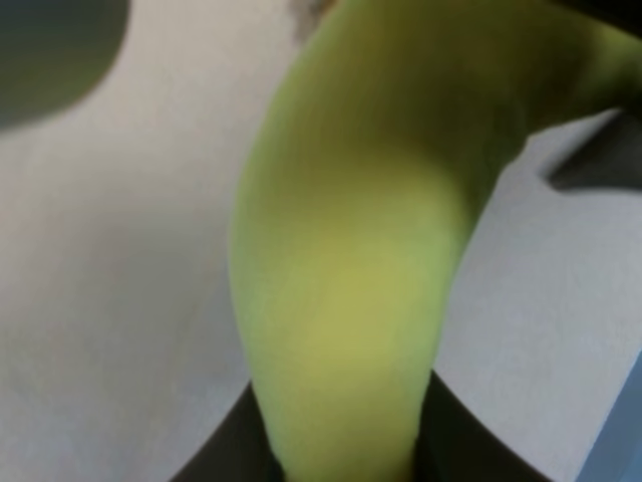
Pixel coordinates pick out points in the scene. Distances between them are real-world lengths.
**Question:** Length of the straight line joining the spot at pixel (464, 439) and the spot at pixel (166, 178)?
**Answer:** About 29 cm

**Question:** Length of the straight line joining the spot at pixel (77, 433) and the spot at pixel (199, 350)?
**Answer:** About 9 cm

**Question:** Length of the straight line joining the spot at pixel (103, 449) and the spot at pixel (585, 214)?
**Answer:** About 30 cm

